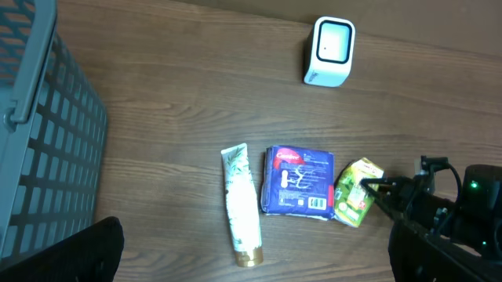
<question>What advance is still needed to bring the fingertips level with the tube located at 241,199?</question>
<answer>28.4 centimetres</answer>
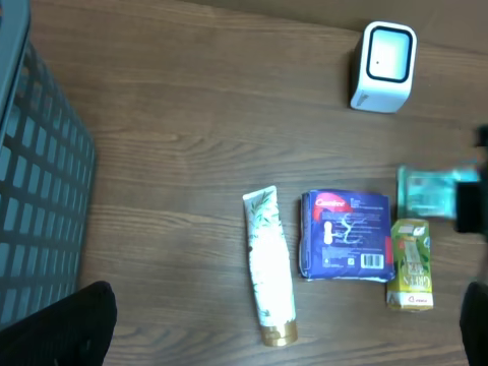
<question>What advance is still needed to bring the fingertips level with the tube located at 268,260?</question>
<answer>28.3 centimetres</answer>
